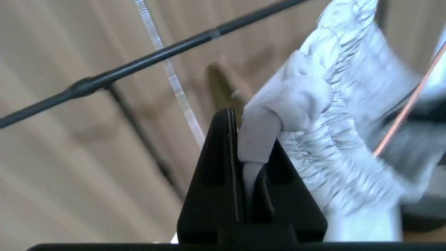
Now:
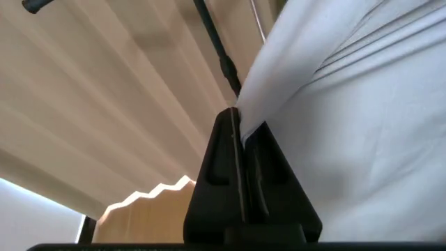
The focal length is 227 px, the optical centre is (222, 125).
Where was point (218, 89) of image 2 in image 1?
[155, 175]
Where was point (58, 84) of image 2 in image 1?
out of view
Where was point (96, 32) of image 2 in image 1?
[27, 137]
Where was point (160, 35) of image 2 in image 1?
[96, 136]
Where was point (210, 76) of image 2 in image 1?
[147, 165]
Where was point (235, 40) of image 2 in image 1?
[168, 135]
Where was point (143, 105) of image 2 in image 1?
[75, 198]
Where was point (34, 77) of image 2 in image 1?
out of view
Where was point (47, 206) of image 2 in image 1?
out of view
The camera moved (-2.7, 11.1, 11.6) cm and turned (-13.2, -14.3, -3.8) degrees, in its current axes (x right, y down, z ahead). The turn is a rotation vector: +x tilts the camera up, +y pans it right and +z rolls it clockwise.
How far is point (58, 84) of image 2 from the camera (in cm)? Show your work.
In image 1: out of view, so can't triangulate
Depth by eye ≈ 76.1 cm
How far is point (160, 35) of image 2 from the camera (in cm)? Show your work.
In image 1: (96, 136)
Lens distortion: small
With the camera's turn undone = (96, 136) rotated by (13.2, 14.3, 3.8) degrees = (162, 79)
Disparity in y = 79 − 35 = 44 px
Pixels from centre = 79 − 125 = -46 px
Depth = (focal length × move down − pixels from centre × move ahead) / disparity = (227 × 11.1 − (-46) × 11.6) / 44 = (2519.7 − (-533.6)) / 44 = 3053.3 / 44 = 69.4 cm
